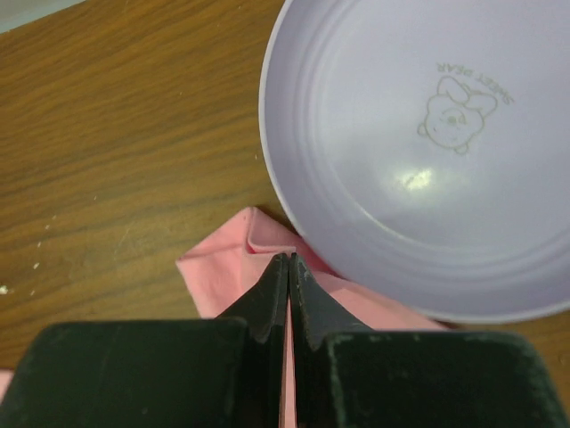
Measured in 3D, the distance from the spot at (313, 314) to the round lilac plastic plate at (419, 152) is 12.8 cm.
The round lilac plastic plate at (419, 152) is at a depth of 18.2 cm.
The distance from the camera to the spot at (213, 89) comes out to 19.8 cm.
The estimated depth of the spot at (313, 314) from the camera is 8.5 cm.
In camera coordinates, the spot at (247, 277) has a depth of 19.0 cm.
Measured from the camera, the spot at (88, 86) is 20.8 cm away.
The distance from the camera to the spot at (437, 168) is 18.1 cm.
